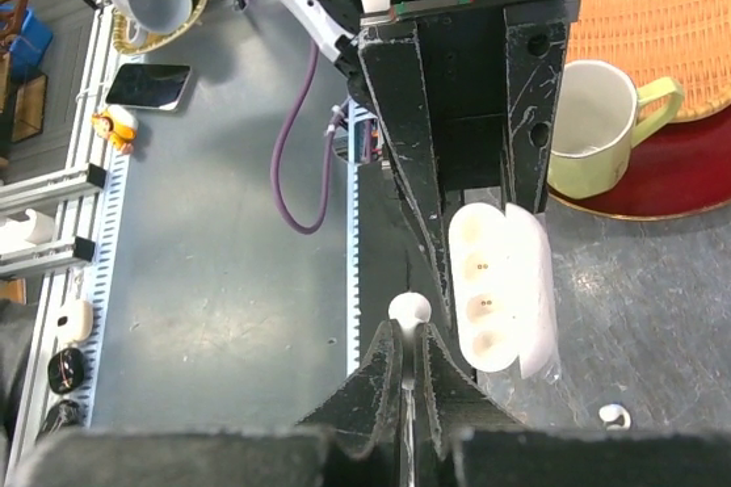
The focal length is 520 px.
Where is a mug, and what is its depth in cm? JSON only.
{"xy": [599, 129], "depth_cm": 41.8}
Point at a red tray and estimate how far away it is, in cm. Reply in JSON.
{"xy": [701, 166], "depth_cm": 45.4}
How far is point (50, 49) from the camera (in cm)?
230.5
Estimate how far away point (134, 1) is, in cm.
67.5
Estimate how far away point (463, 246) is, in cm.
20.1
